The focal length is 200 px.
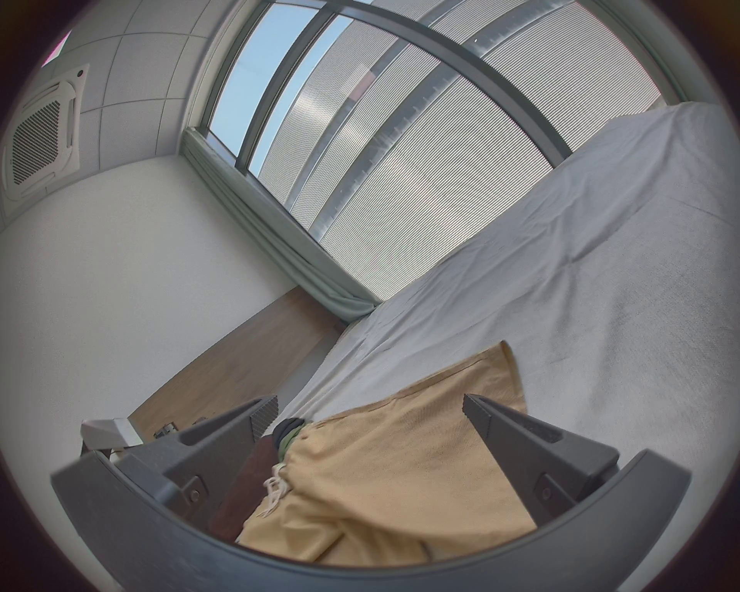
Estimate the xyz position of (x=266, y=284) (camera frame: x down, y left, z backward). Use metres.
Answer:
(-0.085, 0.699, -1.278)

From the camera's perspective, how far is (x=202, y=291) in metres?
0.975

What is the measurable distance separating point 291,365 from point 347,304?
0.500 metres

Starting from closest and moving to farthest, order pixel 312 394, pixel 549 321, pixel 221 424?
pixel 221 424
pixel 549 321
pixel 312 394

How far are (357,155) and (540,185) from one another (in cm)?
93.6

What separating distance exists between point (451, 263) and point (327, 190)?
0.892 metres

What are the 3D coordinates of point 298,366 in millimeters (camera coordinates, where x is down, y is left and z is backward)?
(402, 406, -1080)

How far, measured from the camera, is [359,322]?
1.234m

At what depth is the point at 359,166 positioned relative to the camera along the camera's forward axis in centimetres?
102.5

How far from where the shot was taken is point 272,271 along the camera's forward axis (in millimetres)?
1358

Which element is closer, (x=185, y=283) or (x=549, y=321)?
(x=549, y=321)

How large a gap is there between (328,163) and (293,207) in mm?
415

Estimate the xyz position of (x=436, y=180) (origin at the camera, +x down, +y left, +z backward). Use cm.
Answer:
(-59.6, -34.7, -90.8)

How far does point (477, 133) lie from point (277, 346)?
1.547 metres

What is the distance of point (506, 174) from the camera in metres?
0.759

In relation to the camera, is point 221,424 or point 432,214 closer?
point 221,424

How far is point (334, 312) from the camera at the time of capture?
1.304m

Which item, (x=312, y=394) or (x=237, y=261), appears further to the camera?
(x=237, y=261)

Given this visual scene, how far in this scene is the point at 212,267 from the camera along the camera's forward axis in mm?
1083

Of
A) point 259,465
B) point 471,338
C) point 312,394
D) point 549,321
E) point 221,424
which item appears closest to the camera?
point 221,424

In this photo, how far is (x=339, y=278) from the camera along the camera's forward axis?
1.272m

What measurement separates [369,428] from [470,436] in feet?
0.591

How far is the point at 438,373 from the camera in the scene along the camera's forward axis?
0.286 m
